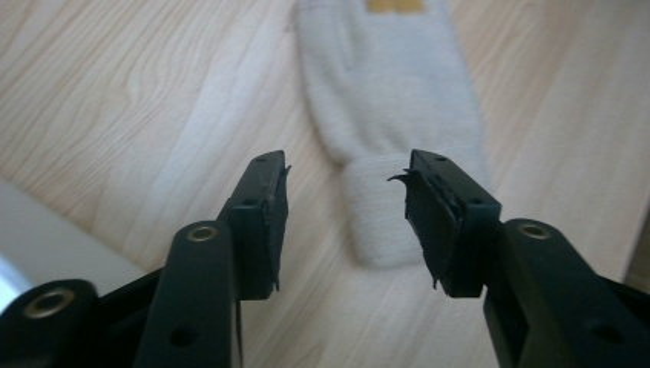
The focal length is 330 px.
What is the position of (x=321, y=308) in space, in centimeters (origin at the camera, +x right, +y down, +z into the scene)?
(-0.2, 6.0, 16.0)

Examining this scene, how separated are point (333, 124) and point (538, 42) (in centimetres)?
15.3

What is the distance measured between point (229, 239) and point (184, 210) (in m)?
0.104

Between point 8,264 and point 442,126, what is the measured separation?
0.213 metres

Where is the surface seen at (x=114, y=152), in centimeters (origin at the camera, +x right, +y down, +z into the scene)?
(-10.6, -1.6, 16.7)

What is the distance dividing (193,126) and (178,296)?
134 millimetres

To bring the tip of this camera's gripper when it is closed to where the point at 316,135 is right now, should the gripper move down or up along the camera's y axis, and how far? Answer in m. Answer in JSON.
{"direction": "up", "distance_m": 0.022}

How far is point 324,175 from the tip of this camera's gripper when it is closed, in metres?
0.069

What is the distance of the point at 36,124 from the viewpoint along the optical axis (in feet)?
0.543

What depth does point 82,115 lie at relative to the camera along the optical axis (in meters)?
0.169

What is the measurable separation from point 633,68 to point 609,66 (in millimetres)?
17

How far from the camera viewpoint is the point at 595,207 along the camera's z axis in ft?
0.620

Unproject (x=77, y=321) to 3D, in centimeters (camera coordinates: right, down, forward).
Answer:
(-4.0, 2.2, 5.3)

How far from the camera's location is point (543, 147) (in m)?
0.195

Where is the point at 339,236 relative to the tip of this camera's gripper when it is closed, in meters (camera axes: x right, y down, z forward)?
(0.003, 0.031, 0.062)

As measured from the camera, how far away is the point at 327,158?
0.179 meters

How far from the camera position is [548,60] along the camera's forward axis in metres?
0.209

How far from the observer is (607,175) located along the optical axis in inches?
7.66

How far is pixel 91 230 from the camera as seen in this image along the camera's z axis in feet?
0.515

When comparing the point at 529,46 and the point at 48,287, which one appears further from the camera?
the point at 529,46

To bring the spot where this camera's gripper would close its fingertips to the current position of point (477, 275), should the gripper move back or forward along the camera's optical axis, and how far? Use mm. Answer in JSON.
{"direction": "back", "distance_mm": 26}

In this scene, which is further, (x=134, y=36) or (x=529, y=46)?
(x=529, y=46)

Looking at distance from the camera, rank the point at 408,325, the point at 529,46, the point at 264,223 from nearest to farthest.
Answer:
the point at 264,223 → the point at 408,325 → the point at 529,46

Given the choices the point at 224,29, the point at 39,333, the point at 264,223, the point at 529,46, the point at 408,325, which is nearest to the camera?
the point at 39,333

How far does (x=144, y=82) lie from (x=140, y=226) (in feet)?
0.254

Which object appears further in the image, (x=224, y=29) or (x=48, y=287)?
(x=224, y=29)

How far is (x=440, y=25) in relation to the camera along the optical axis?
19.6 cm
